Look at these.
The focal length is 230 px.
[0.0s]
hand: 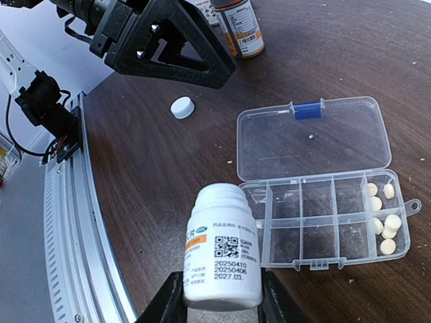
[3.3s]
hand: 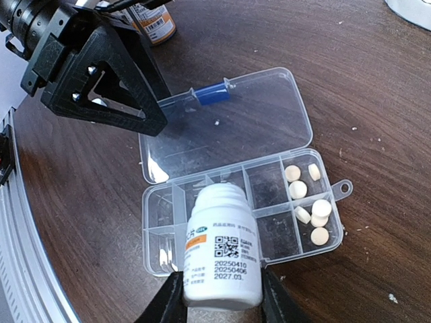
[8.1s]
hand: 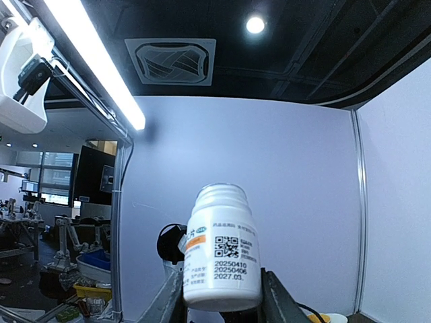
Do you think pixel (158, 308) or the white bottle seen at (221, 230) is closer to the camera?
pixel (158, 308)

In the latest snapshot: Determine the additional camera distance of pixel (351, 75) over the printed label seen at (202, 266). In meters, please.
2.985

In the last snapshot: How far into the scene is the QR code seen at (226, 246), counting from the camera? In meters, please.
0.081

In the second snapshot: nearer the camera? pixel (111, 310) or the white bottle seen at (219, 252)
white bottle seen at (219, 252)

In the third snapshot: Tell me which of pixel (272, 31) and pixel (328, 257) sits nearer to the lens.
pixel (328, 257)

